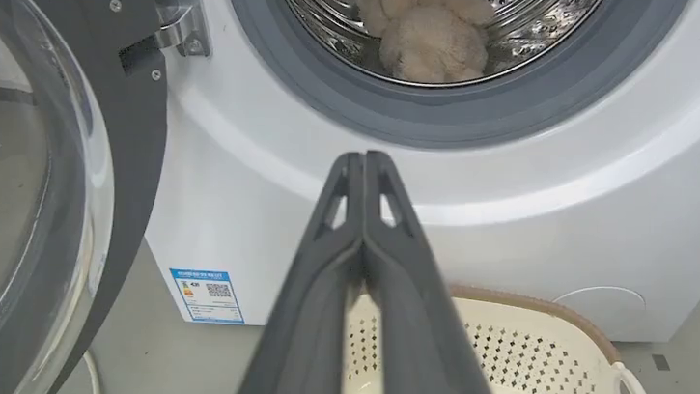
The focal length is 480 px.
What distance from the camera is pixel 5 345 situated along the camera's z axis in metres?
0.271

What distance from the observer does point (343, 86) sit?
41.1 centimetres

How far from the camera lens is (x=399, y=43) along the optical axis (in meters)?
0.574

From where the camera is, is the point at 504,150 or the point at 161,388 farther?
the point at 161,388

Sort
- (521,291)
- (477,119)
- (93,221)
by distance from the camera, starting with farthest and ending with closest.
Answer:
(521,291), (477,119), (93,221)

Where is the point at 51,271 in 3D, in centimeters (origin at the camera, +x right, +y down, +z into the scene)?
(-16.5, 4.1, 26.8)

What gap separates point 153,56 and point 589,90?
1.084 feet

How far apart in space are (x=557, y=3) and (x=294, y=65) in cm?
45.5

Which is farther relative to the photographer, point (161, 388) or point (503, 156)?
point (161, 388)

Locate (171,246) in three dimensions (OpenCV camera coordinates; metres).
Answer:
(-0.194, 0.052, 0.524)

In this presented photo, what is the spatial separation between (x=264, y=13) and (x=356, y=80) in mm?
133

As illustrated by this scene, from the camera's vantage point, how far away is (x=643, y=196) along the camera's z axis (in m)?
0.409

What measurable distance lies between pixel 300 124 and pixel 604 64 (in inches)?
10.05

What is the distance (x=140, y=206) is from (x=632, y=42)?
38.7 cm

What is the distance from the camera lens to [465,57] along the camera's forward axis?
0.567m

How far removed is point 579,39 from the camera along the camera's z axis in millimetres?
383

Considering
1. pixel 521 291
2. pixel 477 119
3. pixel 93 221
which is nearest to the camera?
pixel 93 221

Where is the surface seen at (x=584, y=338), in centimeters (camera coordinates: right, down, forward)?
(22.7, 13.8, 46.9)

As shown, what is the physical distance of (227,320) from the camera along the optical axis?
24.49 inches

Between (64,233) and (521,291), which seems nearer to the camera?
(64,233)

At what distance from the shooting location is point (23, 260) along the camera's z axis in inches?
11.47

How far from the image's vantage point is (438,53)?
55.7cm

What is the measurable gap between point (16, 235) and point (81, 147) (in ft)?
0.337
